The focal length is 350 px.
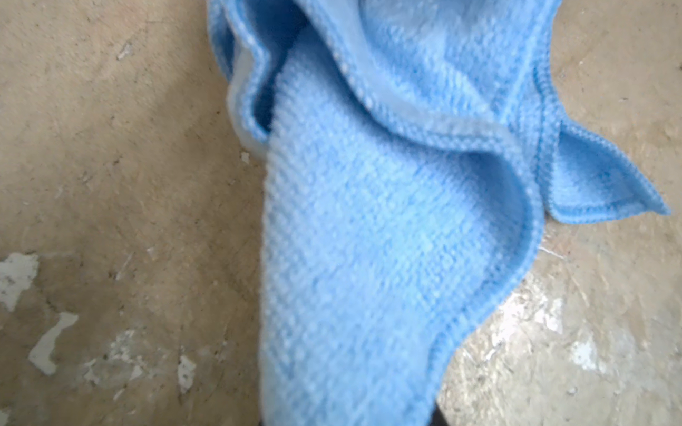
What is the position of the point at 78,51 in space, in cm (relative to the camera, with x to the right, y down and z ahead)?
(-9.6, -5.6, 13.1)

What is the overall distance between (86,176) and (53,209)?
0.013 m

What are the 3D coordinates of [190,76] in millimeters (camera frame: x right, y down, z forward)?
(-56, -48, 131)

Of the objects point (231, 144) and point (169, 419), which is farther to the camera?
point (231, 144)

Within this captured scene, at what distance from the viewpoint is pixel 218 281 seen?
0.115m

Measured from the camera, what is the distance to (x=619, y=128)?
5.41 inches

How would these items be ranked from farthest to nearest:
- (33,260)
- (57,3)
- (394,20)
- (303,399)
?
(57,3), (33,260), (394,20), (303,399)

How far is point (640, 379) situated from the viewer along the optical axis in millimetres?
116

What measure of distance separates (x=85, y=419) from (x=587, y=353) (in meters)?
0.154

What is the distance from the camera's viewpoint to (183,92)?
0.425 ft

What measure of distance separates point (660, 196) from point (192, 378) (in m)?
0.176

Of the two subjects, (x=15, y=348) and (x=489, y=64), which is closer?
(x=489, y=64)

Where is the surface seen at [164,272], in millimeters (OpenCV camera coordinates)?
(-55, 17, 115)

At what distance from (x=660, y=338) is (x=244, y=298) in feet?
0.463

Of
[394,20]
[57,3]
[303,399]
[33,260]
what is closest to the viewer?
[303,399]

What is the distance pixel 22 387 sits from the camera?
106 millimetres

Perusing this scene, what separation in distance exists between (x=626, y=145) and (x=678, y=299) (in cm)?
5.6

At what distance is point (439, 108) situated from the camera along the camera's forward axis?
0.272 feet

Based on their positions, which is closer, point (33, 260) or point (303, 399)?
point (303, 399)

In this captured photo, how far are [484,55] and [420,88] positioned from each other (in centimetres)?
1.7

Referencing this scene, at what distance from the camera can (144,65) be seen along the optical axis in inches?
5.16

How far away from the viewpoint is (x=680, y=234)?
0.129 metres

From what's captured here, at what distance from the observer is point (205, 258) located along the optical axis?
0.383ft
